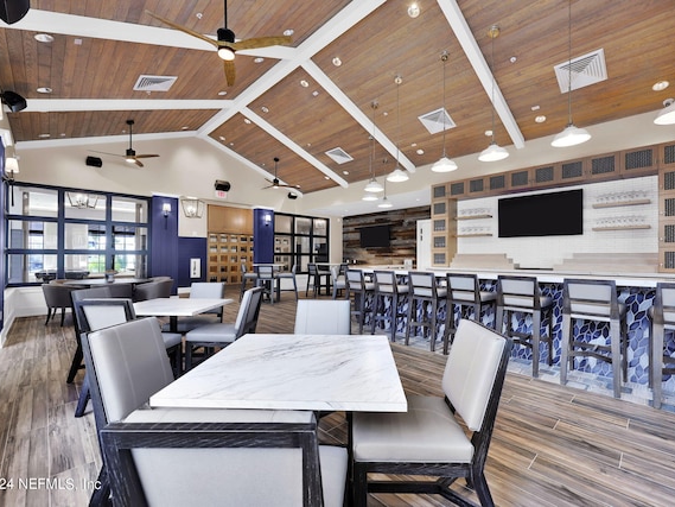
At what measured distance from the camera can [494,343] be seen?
1.23m

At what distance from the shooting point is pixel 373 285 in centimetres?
481

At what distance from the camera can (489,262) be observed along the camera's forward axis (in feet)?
22.6

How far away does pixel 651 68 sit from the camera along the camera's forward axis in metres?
4.17

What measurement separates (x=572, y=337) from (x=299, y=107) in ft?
20.6

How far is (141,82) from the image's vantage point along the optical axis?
549cm

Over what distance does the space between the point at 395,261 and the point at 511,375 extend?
292 inches

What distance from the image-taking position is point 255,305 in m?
3.00

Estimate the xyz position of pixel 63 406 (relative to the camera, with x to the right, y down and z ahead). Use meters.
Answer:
(-2.19, 1.23, 2.71)

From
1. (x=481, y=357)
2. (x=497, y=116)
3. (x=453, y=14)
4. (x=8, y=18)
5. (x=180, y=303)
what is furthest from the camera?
(x=497, y=116)

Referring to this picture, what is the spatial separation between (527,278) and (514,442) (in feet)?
5.54

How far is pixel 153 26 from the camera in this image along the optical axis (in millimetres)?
4225

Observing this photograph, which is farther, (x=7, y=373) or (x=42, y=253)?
(x=42, y=253)

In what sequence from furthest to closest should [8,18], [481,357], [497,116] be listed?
[497,116]
[8,18]
[481,357]

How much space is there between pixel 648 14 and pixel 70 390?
7212 millimetres

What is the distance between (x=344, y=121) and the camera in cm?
695

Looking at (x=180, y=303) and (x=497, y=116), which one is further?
(x=497, y=116)

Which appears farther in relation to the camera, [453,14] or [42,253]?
[42,253]

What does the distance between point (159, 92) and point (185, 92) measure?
46cm

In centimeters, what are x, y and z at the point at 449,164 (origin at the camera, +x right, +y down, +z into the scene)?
(145, -115, 416)

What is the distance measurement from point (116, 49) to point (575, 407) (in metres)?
6.47

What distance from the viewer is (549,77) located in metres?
4.67

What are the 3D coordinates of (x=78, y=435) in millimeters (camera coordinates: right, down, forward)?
(-1752, 1234, 2293)
